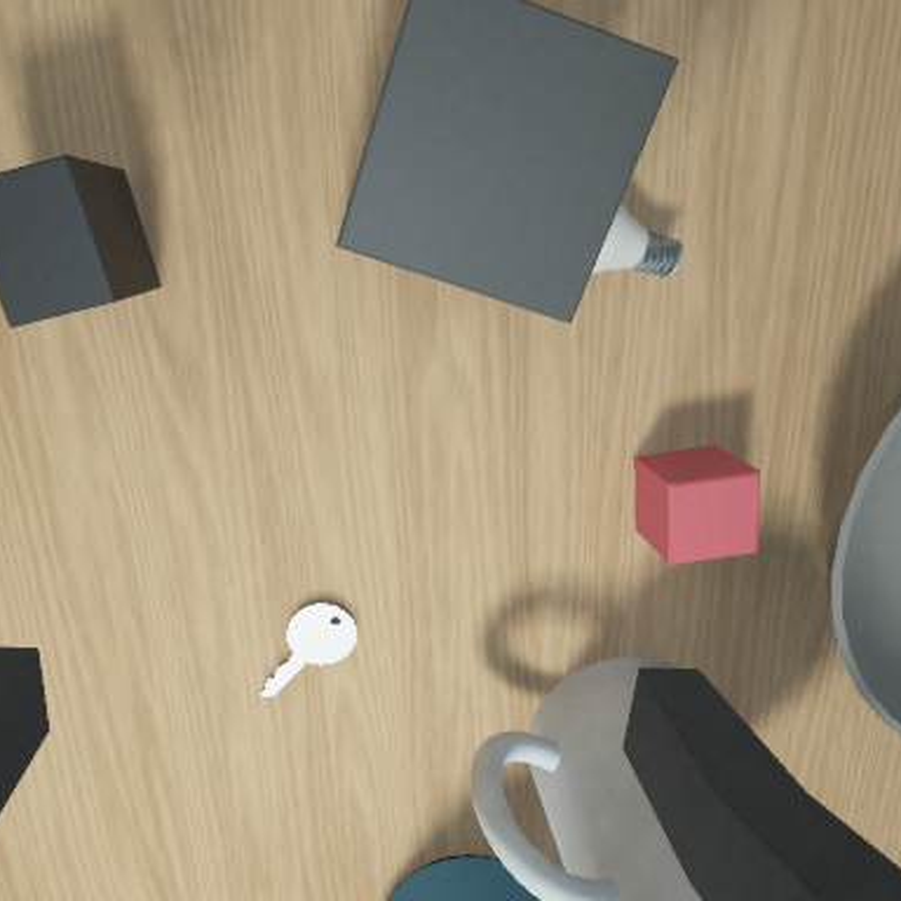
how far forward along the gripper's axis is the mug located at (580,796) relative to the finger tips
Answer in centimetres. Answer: 8.5 cm more.
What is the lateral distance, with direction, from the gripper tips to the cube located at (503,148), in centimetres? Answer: Approximately 3.5 cm right.
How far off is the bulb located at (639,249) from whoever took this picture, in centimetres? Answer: About 19.7 cm from the camera.
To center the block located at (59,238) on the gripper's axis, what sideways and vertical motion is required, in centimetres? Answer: Translate 7.0 cm left and 6.7 cm up.
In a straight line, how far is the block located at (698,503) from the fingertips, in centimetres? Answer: I'd put it at 15.2 cm.
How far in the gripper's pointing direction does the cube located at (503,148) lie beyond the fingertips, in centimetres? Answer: Estimated 7.5 cm.
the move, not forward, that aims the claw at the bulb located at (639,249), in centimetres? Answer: 8.5 cm right and 6.3 cm up.
